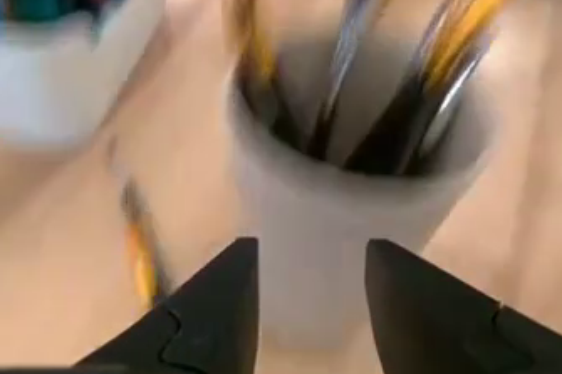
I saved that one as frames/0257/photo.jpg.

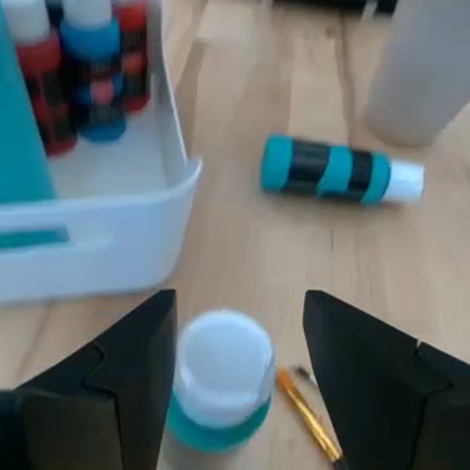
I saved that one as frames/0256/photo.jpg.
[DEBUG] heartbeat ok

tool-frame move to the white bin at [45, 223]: 71 millimetres left, then 6 millimetres up, then 55 millimetres forward
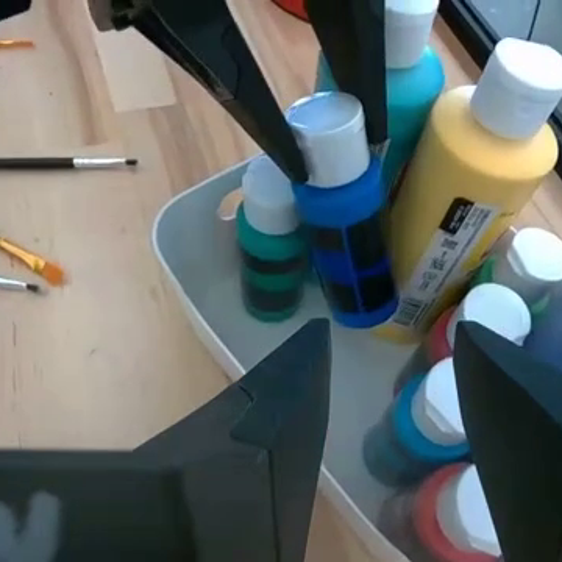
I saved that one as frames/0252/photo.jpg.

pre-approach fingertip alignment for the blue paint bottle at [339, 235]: 16 millimetres left, then 7 millimetres up
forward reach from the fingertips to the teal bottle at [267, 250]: 118 millimetres
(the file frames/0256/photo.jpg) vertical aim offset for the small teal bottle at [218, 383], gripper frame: 18 millimetres down
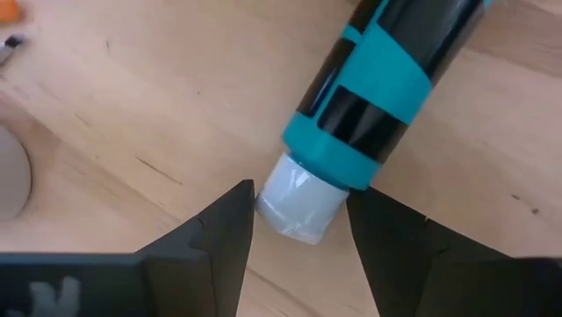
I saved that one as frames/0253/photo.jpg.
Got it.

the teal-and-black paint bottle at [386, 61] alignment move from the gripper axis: 19 millimetres right, then 54 millimetres up
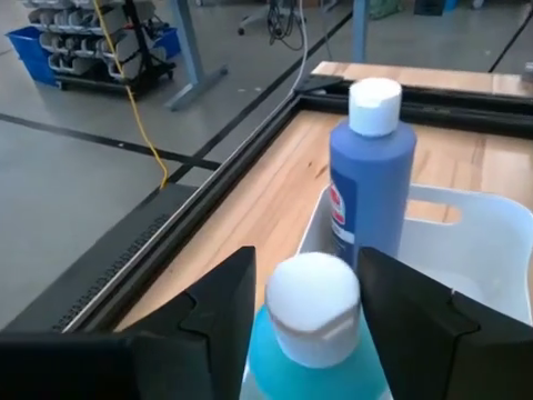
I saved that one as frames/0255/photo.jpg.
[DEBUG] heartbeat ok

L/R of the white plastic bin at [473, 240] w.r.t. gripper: right
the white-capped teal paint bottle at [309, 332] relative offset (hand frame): 2 millimetres left, then 5 millimetres down, then 25 millimetres back
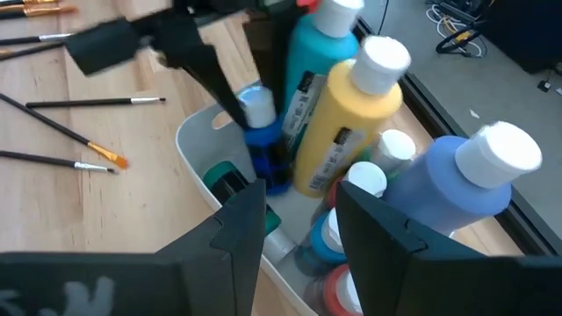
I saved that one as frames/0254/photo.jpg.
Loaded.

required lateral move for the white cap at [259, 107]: left
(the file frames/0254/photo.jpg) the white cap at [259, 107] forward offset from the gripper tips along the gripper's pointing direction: 123 millimetres
